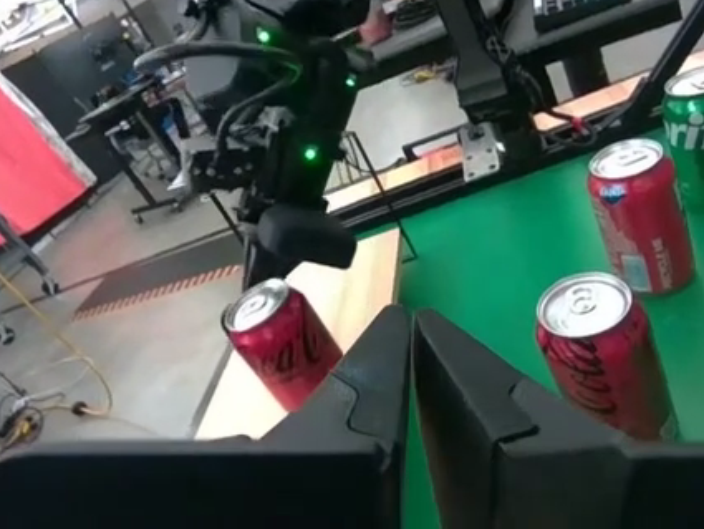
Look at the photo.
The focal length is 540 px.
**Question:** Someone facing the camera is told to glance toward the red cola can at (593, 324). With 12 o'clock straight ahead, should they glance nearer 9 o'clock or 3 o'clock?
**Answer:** 9 o'clock

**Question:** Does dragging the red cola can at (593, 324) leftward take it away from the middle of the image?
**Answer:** no

